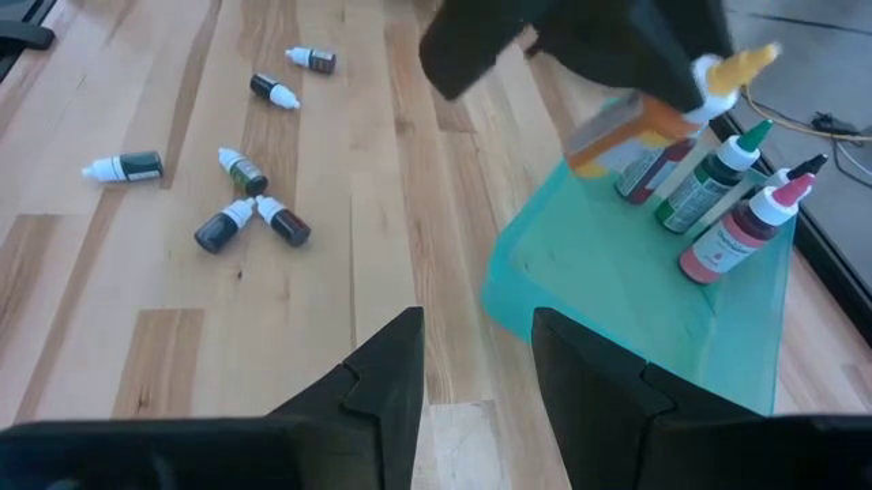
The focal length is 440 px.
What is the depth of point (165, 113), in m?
0.373
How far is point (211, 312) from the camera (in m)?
0.284
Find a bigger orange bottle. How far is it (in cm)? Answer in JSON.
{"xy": [636, 127], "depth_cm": 22.6}
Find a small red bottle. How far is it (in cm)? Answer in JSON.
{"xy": [740, 233], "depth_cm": 33.8}
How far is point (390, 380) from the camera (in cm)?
6.8
